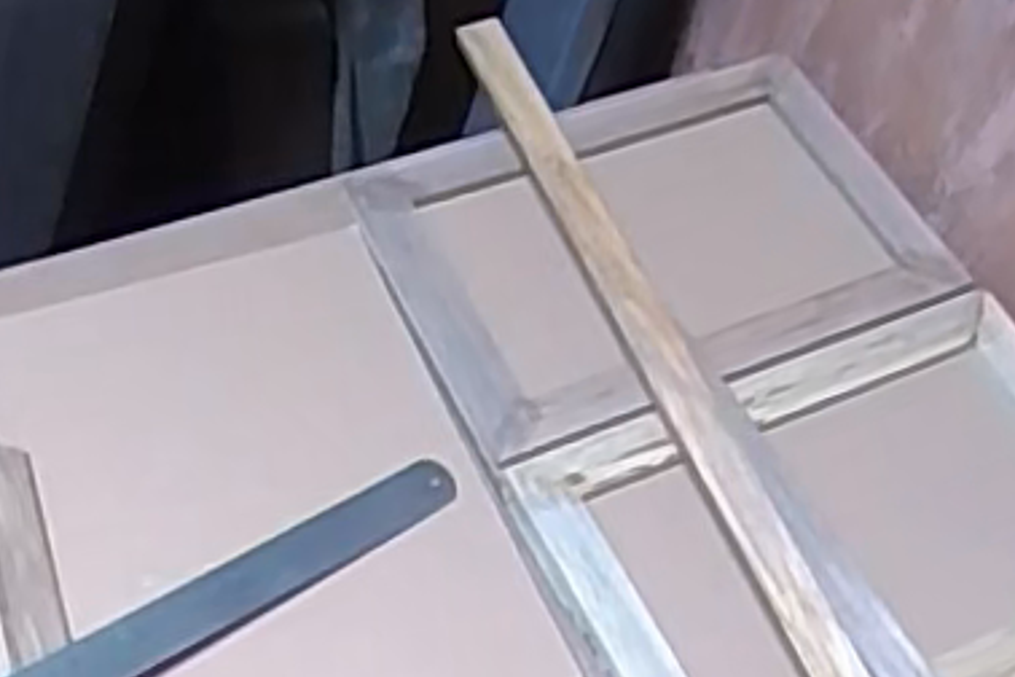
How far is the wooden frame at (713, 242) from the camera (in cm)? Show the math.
Edges: (410, 315), (856, 141)
True span ≈ 27.0 cm
Span in pixels = sqrt((856 - 410)^2 + (315 - 141)^2) = 479 px
Focal length ≈ 1520 px
Depth = focal length * true span / span in pixels = 1520 * 27.0 / 479 = 85.7 cm
